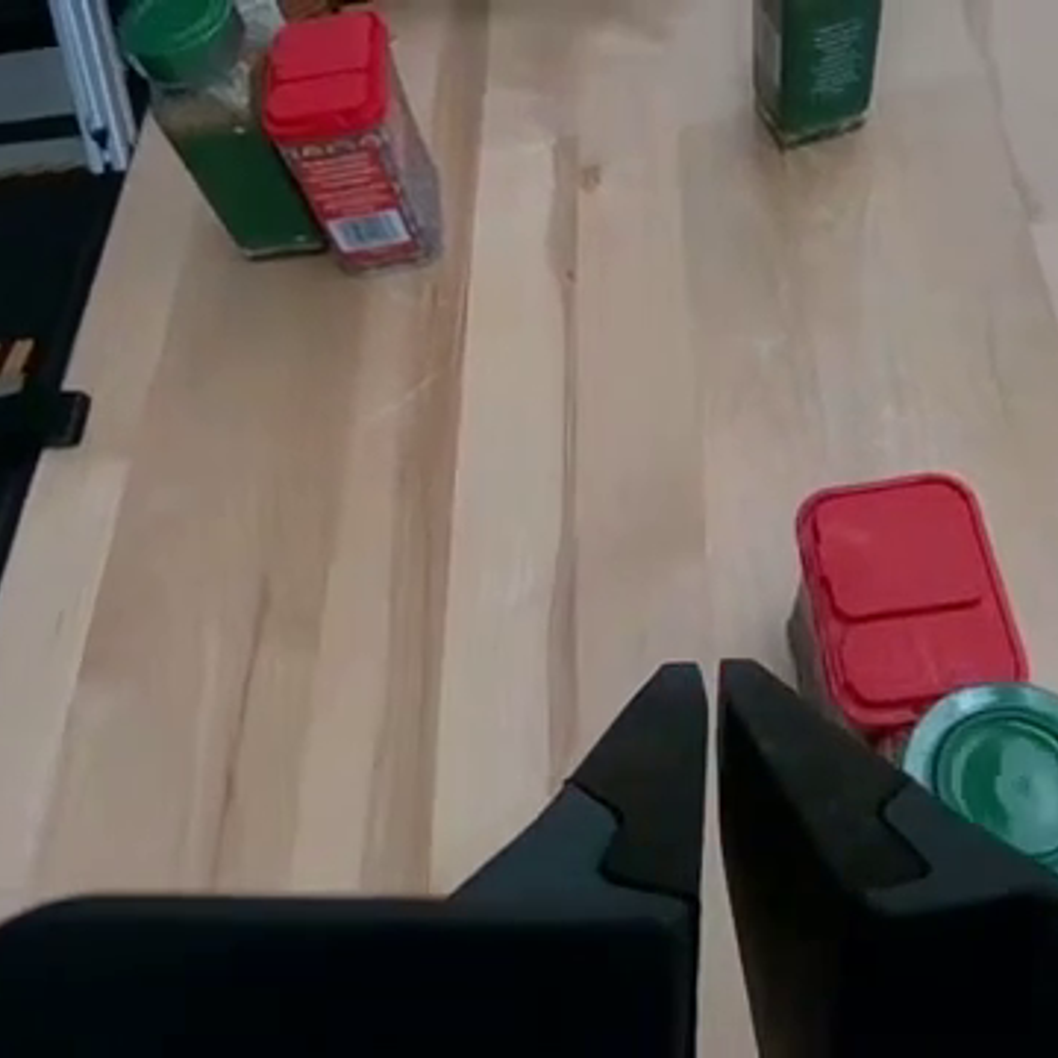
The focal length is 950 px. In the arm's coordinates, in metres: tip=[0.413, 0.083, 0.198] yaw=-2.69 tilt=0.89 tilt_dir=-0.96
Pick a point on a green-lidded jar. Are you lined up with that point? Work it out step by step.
Green-lidded jar: pixel (1009, 753)
Going straight down, the gripper lands at: (773, 927)
Gap right in the image: about 0.053 m
Gap up in the image: about 0.019 m
Image right, in the arm's axes = (cos(yaw), sin(yaw)) = (cos(-2.69), sin(-2.69)) = (-0.900, -0.436)
Image up, in the arm's axes = (-sin(yaw), cos(yaw)) = (0.436, -0.900)
Move = gap right * image right + gap up * image up = 0.053 * (-0.900, -0.436) + 0.019 * (0.436, -0.900) = (-0.039, -0.040) m
Target = tip + move = (0.413, 0.083) + (-0.039, -0.040) = (0.374, 0.043) m
Length of the move = sqrt((-0.039)^2 + (-0.040)^2) = 0.056 m
Lined up (within 0.02 m)? 0.056 >= 0.02, so no
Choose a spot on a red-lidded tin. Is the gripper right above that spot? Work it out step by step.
Red-lidded tin: pixel (906, 633)
Going straight down, the gripper lands at: (773, 927)
Gap right in the image: about 0.040 m
Gap up in the image: about 0.056 m
Image right, in the arm's axes = (cos(yaw), sin(yaw)) = (cos(-2.69), sin(-2.69)) = (-0.900, -0.436)
Image up, in the arm's axes = (-sin(yaw), cos(yaw)) = (0.436, -0.900)
Move = gap right * image right + gap up * image up = 0.040 * (-0.900, -0.436) + 0.056 * (0.436, -0.900) = (-0.012, -0.068) m
Target = tip + move = (0.413, 0.083) + (-0.012, -0.068) = (0.401, 0.015) m
Length of the move = sqrt((-0.012)^2 + (-0.068)^2) = 0.069 m
Lined up (within 0.02 m)? 0.069 >= 0.02, so no
